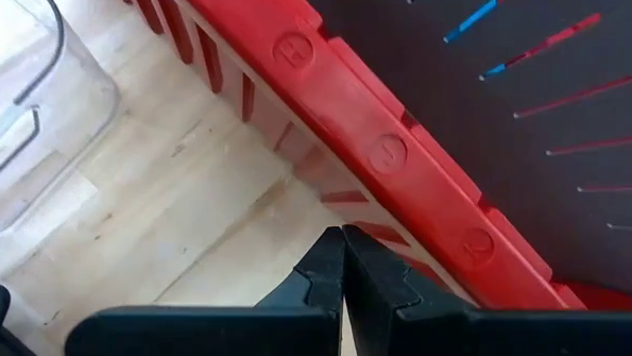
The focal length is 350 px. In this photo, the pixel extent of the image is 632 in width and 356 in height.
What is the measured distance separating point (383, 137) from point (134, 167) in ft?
0.745

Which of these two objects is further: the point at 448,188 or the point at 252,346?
the point at 448,188

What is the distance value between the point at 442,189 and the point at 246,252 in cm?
20.7

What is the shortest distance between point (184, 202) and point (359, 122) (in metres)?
0.207

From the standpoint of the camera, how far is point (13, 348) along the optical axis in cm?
22.9

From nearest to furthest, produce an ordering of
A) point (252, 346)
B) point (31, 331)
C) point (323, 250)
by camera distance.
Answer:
point (252, 346) < point (323, 250) < point (31, 331)

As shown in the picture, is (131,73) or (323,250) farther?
(131,73)

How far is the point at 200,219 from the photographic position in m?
0.266

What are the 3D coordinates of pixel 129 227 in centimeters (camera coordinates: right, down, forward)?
(-14.0, 3.8, 25.5)

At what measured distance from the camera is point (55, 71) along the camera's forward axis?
252 millimetres

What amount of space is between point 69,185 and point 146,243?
6.9cm

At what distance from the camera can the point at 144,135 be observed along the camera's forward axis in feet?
0.858

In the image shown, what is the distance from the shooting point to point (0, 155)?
0.241 m

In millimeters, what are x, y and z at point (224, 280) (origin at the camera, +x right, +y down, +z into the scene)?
(-71, 80, 266)

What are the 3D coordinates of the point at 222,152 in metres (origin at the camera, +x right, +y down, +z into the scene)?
(-0.074, -0.020, 0.272)

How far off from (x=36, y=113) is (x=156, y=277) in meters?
0.149

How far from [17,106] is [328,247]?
11.02 inches

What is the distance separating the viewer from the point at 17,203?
0.241m

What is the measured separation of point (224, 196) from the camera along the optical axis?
10.65 inches

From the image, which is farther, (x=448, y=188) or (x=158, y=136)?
(x=158, y=136)

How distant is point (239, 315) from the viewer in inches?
1.34

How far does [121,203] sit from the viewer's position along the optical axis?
25.5cm

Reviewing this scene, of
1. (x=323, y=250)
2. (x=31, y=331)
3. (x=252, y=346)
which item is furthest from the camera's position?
(x=31, y=331)
